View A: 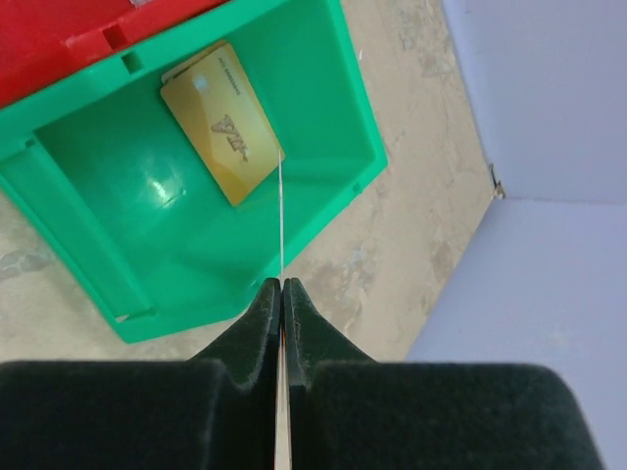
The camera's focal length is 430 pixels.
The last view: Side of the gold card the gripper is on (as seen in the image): right
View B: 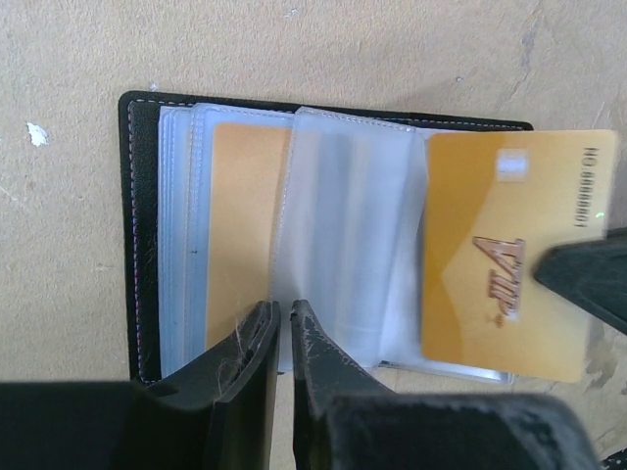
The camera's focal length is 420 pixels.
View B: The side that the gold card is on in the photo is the right.
